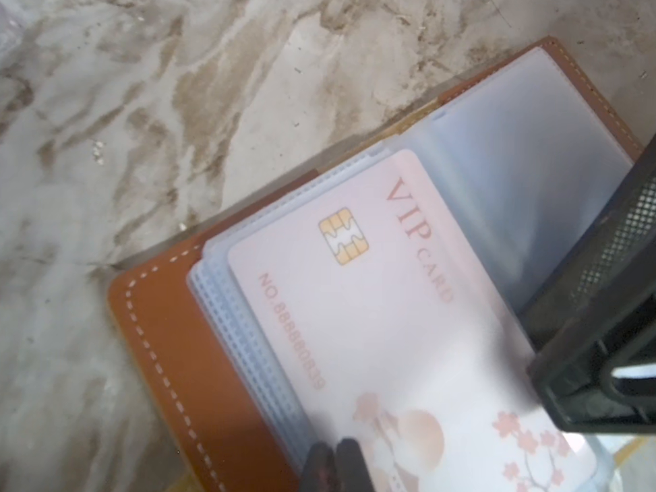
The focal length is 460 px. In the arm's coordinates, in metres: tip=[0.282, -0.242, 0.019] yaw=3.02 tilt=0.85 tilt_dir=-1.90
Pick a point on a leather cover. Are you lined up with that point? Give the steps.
Leather cover: pixel (227, 443)
Going straight down, the gripper lands at: (318, 469)
Gap right in the image: about -0.021 m
Gap up in the image: about 0.007 m
Image right, in the arm's axes = (cos(yaw), sin(yaw)) = (cos(3.02), sin(3.02)) = (-0.993, 0.121)
Image up, in the arm's axes = (-sin(yaw), cos(yaw)) = (-0.121, -0.993)
Move = gap right * image right + gap up * image up = -0.021 * (-0.993, 0.121) + 0.007 * (-0.121, -0.993) = (0.020, -0.009) m
New position = tip + move = (0.282, -0.242) + (0.020, -0.009) = (0.302, -0.251) m
Length of the move = sqrt(0.020^2 + (-0.009)^2) = 0.022 m
Lined up (within 0.02 m)? 0.022 >= 0.02, so no
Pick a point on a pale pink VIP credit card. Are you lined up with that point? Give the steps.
Pale pink VIP credit card: pixel (389, 323)
Going straight down, the gripper lands at: (318, 469)
Gap right in the image: about 0.014 m
Gap up in the image: about 0.030 m
Image right, in the arm's axes = (cos(yaw), sin(yaw)) = (cos(3.02), sin(3.02)) = (-0.993, 0.121)
Image up, in the arm's axes = (-sin(yaw), cos(yaw)) = (-0.121, -0.993)
Move = gap right * image right + gap up * image up = 0.014 * (-0.993, 0.121) + 0.030 * (-0.121, -0.993) = (-0.018, -0.028) m
New position = tip + move = (0.282, -0.242) + (-0.018, -0.028) = (0.264, -0.270) m
Length of the move = sqrt((-0.018)^2 + (-0.028)^2) = 0.033 m
Lined up (within 0.02 m)? 0.033 >= 0.02, so no
